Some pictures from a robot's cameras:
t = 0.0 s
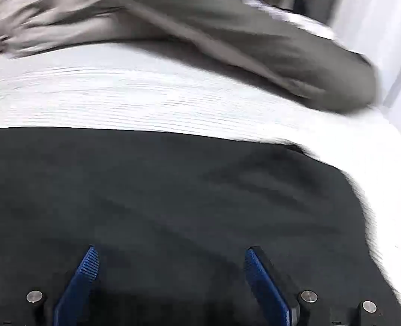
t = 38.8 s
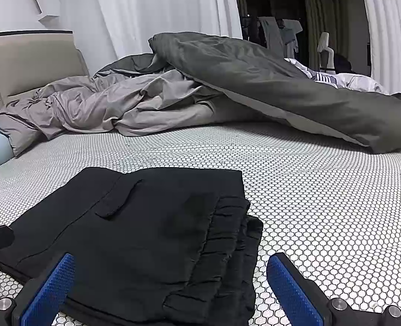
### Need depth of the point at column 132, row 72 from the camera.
That's 94.4 cm.

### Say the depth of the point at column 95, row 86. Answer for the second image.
That's 91.9 cm.

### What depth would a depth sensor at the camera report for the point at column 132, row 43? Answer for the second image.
It's roughly 167.2 cm from the lens.

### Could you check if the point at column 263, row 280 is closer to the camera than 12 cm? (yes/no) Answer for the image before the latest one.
Yes.

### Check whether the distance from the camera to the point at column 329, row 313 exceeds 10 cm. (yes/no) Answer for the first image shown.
No.

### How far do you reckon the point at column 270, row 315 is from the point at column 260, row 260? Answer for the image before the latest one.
My estimate is 3.0 cm.

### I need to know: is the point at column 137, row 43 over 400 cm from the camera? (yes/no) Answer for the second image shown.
No.

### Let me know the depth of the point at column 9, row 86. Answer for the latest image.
Somewhere near 100.1 cm.

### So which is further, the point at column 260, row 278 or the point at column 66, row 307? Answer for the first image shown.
The point at column 260, row 278, I'd say.

